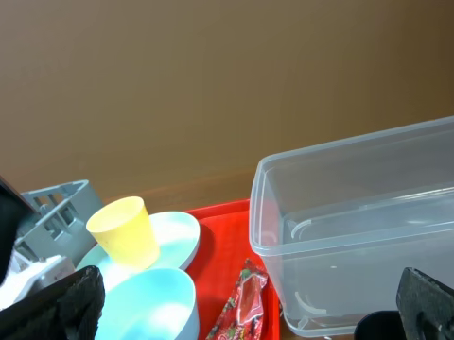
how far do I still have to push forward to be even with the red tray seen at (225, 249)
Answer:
Around 10.2 inches.
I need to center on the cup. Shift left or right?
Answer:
Left.
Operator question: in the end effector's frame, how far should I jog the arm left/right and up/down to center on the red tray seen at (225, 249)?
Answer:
1.4 inches left; 7.8 inches down.
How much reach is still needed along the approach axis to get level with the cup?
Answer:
Around 9.0 inches.
